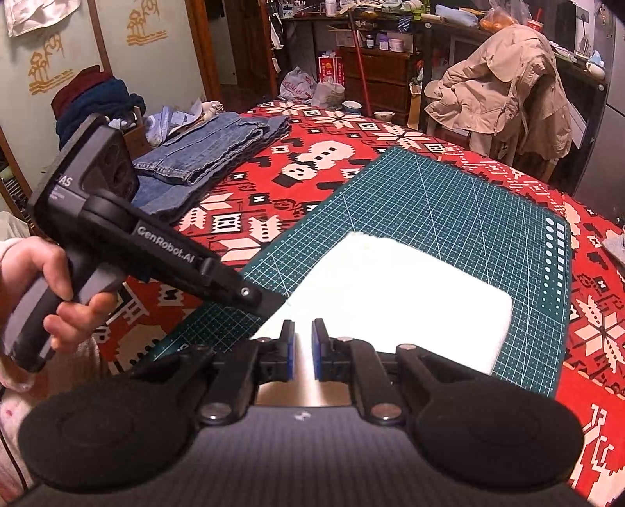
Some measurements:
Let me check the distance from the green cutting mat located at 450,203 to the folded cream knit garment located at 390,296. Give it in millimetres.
221 mm
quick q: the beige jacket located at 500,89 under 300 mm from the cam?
no
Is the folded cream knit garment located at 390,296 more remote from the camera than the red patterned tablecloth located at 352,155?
no
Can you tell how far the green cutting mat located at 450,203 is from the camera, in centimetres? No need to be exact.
32 cm
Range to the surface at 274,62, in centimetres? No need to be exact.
181 cm
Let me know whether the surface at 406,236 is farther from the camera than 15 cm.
yes
